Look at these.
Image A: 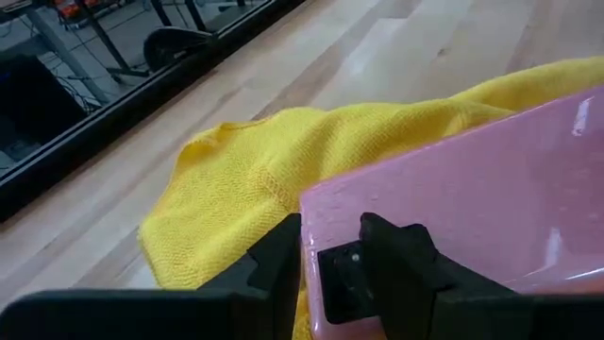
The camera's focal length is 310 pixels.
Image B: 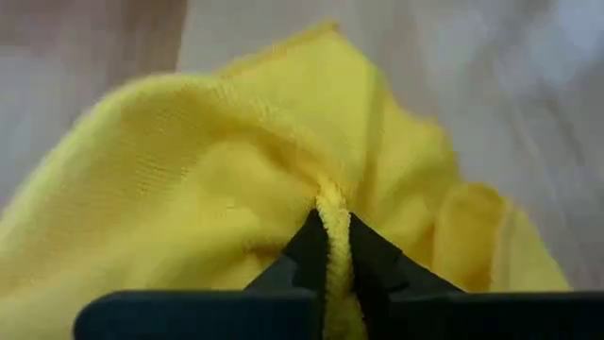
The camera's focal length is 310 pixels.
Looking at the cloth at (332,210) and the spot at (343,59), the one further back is the spot at (343,59).
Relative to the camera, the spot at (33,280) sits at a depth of 96 mm.
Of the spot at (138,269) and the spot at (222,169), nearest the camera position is the spot at (138,269).
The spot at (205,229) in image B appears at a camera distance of 110 mm.
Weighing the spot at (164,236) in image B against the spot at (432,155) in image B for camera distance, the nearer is the spot at (164,236) in image B.
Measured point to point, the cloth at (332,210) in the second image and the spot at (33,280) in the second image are 98 mm apart.
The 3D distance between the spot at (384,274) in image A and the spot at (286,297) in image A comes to 28 mm.
